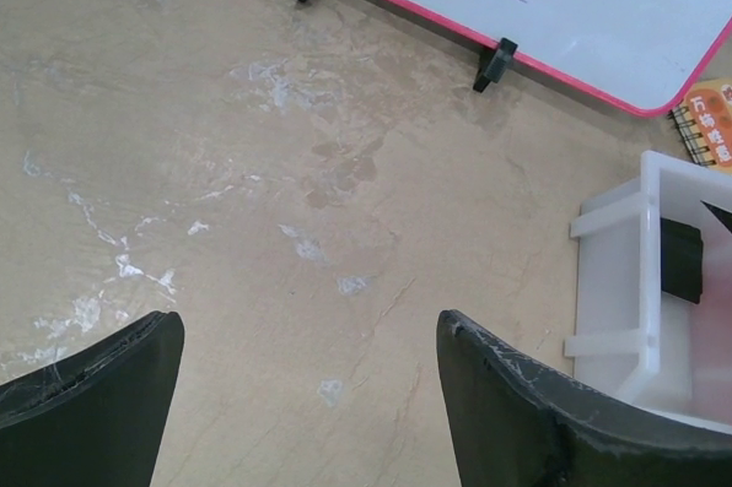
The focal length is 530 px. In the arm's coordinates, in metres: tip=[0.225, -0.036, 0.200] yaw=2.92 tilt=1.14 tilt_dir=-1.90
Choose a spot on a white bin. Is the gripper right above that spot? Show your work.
White bin: at (704, 363)
Spot straight below the gripper: (250, 364)
Gap right in the picture ≈ 0.331 m
Gap up in the picture ≈ 0.005 m
Picture right, in the arm's axes = (cos(yaw), sin(yaw)) = (cos(2.92), sin(2.92)) = (-0.976, 0.220)
Picture up, in the arm's axes = (-sin(yaw), cos(yaw)) = (-0.220, -0.976)
Move = gap right · picture right + gap up · picture up = 0.331 · (-0.976, 0.220) + 0.005 · (-0.220, -0.976) = (-0.324, 0.068) m
Target = tip + move = (0.225, -0.036) + (-0.324, 0.068) = (-0.099, 0.032) m
Length of the move = √((-0.324)² + 0.068²) = 0.331 m
Lined up (within 0.02 m)? 0.331 ≥ 0.02, so no
